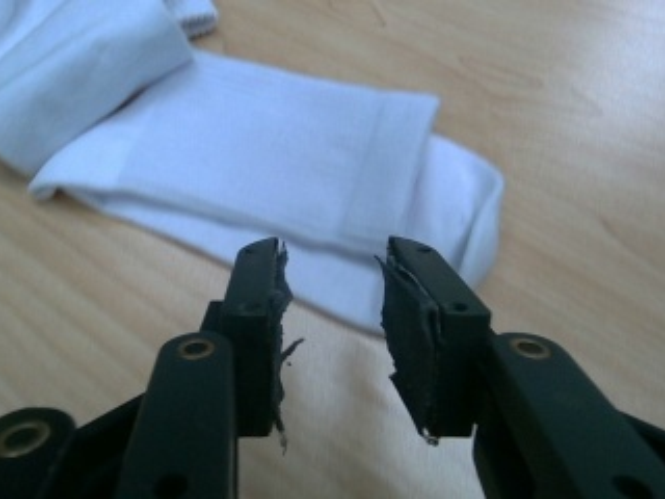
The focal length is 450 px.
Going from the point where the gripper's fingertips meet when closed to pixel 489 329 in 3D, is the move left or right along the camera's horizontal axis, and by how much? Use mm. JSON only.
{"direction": "right", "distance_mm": 26}

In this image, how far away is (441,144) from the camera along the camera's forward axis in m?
0.178

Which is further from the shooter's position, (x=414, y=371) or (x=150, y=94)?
(x=150, y=94)

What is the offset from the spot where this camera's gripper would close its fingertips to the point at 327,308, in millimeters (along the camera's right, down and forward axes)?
(-1, 13, 36)

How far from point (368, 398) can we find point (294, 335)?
0.030m

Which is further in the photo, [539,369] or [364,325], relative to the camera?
[364,325]

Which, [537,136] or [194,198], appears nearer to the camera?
[194,198]

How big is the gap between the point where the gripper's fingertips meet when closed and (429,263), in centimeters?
2.9

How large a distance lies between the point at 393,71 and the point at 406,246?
0.125m

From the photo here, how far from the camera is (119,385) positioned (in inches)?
5.31

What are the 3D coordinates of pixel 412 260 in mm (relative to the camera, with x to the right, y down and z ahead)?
(16, 2, 93)

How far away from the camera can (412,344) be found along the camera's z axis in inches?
3.39

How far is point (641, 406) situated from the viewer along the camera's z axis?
14.0cm

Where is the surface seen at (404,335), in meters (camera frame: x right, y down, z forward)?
(0.014, 0.017, 0.090)

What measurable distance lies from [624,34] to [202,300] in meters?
0.216

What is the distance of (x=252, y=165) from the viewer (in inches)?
6.81

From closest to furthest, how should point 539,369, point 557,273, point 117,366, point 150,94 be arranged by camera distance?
point 539,369 < point 117,366 < point 557,273 < point 150,94

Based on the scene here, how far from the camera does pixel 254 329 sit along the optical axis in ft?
0.244

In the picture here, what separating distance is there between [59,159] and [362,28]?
0.143m

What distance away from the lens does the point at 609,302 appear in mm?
154

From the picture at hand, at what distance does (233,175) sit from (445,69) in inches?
4.07

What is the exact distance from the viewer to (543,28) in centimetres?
21.2

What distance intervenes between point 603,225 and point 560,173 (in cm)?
2.4

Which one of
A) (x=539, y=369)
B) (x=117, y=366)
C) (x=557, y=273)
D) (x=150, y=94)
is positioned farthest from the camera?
(x=150, y=94)

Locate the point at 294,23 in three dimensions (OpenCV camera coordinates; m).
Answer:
(-0.018, -0.106, 0.210)

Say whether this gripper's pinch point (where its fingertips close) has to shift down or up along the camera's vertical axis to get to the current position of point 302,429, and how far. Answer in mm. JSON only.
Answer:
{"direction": "down", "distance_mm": 46}

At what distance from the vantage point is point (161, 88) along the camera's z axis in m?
0.183
